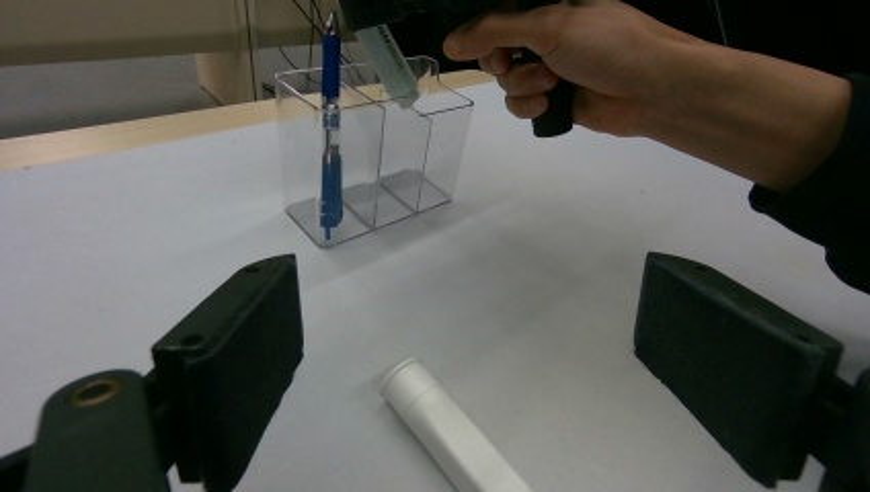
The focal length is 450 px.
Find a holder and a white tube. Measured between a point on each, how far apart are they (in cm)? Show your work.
Holder: at (403, 144), depth ≈ 29.5 cm
White tube: at (472, 464), depth ≈ 18.4 cm
Offset in the image plane ≈ 16.2 cm
Depth offset = 29.5 - 18.4 = 11.1 cm
Straight-line distance = √(offset in the image plane² + depth offset²) = √(16.2² + 11.1²) = 19.6 cm
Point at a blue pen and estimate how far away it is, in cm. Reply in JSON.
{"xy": [331, 179], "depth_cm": 27.4}
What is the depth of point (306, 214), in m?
0.303
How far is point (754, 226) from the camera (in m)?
0.422
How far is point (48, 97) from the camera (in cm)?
177.1
